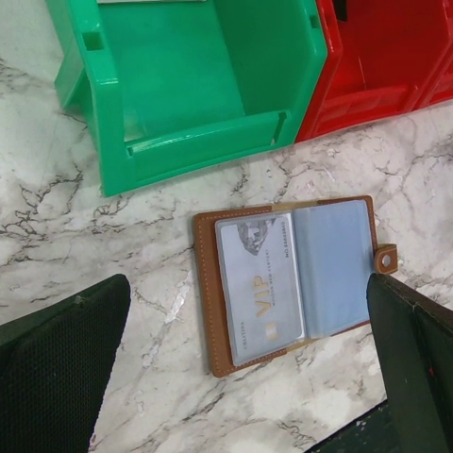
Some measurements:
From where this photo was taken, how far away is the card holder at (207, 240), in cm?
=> Estimated at 25 cm.
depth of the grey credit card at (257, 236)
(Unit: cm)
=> Somewhere near 27 cm.
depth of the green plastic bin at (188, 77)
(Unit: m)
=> The green plastic bin at (188, 77) sits about 0.25 m away.
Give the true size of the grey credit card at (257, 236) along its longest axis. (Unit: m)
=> Roughly 0.09 m.
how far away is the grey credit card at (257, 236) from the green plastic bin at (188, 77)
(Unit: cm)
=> Best guess: 11 cm.
